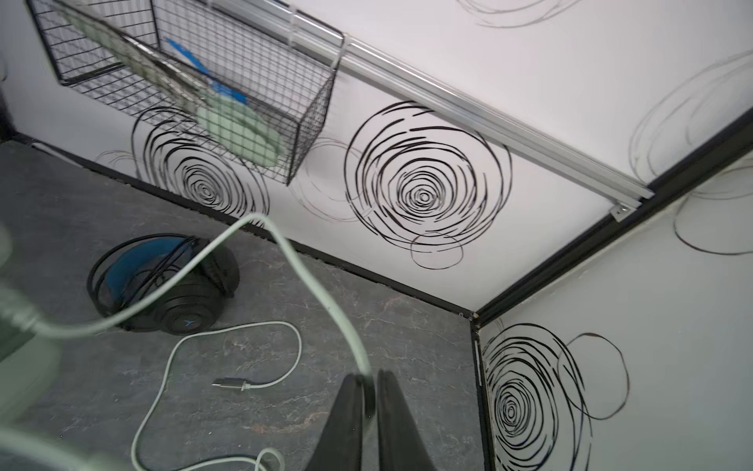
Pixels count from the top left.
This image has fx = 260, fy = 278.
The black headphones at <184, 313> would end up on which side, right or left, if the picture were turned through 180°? right
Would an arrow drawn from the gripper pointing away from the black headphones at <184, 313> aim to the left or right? right
